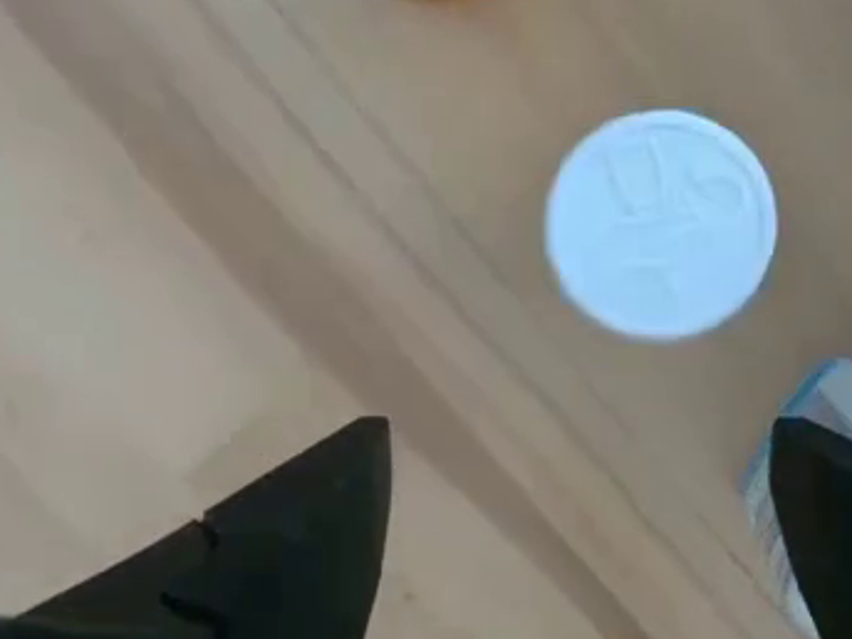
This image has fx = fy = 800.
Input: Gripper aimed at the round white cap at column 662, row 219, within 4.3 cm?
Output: Yes
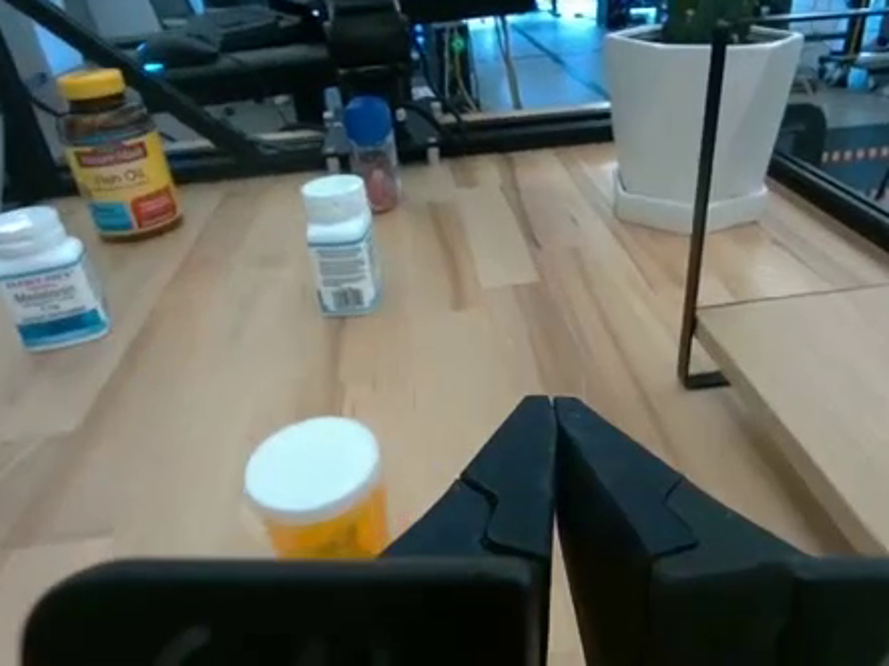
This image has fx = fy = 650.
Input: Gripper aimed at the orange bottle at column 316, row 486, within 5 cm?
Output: No
